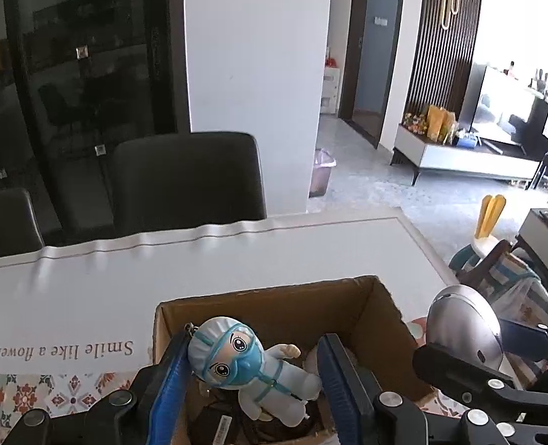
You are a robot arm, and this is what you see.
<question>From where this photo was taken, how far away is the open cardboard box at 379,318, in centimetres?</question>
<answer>31.0 centimetres</answer>
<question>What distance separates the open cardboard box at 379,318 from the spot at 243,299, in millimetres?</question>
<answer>150 millimetres</answer>
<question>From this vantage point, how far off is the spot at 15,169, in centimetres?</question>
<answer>121.8 centimetres</answer>
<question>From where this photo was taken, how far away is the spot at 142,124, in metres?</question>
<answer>1.294 metres</answer>
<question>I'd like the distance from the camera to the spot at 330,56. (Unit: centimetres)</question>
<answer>337.9 centimetres</answer>
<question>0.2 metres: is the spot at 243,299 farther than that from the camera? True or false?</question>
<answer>True</answer>
